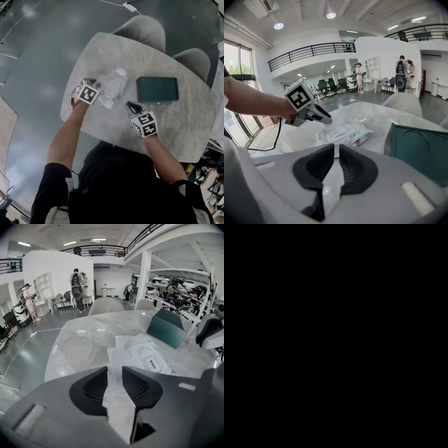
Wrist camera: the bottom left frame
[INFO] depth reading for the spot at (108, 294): 5.0 meters
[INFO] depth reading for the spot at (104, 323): 0.3 meters
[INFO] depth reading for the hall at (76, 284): 1.7 meters
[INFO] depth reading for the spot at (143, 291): 2.1 meters
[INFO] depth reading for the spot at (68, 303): 2.7 meters
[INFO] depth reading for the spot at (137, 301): 2.4 meters
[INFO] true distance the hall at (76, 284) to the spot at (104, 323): 2.3 meters
